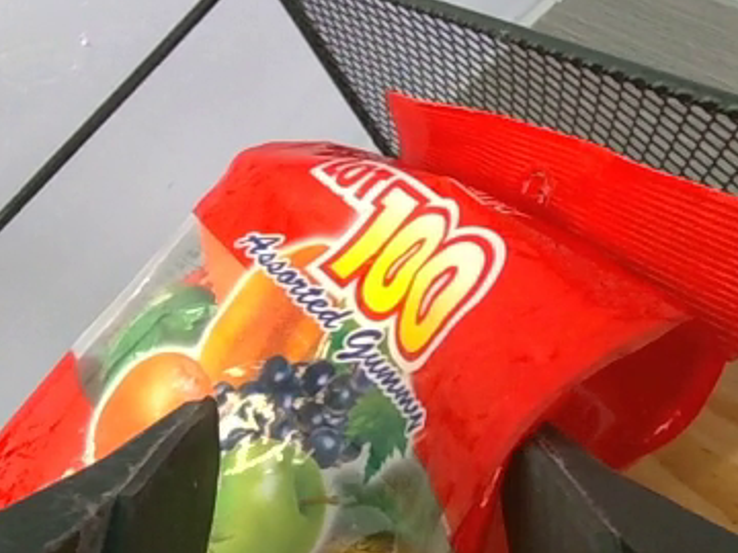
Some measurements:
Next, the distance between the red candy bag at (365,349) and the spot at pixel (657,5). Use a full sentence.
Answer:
The direct distance between the red candy bag at (365,349) and the spot at pixel (657,5) works out to 40.7 centimeters.
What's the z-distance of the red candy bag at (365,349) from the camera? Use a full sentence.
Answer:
The photo places the red candy bag at (365,349) at a depth of 15.4 centimeters.
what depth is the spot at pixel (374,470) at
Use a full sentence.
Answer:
In this image, the depth of the spot at pixel (374,470) is roughly 14.2 centimeters.
